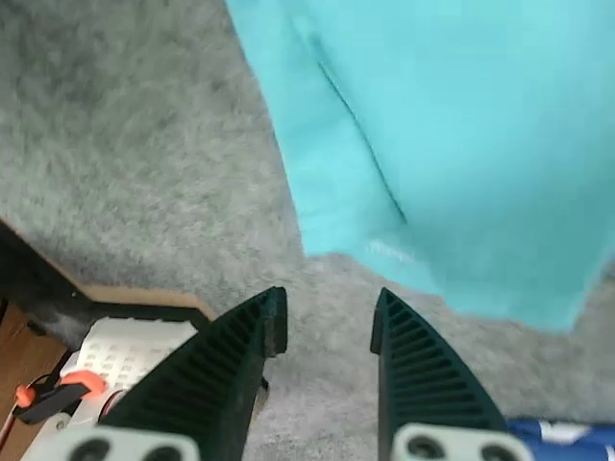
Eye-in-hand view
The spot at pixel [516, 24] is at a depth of 14 cm.
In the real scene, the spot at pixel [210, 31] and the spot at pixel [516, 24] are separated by 10 cm, point to point.
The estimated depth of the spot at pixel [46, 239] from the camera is 21 cm.
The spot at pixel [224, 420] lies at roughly 8 cm from the camera.
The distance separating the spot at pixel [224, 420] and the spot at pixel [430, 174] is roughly 12 cm.
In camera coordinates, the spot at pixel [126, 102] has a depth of 17 cm.
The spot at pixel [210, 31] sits 15 cm from the camera.
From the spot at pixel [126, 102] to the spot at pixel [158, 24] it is 3 cm.
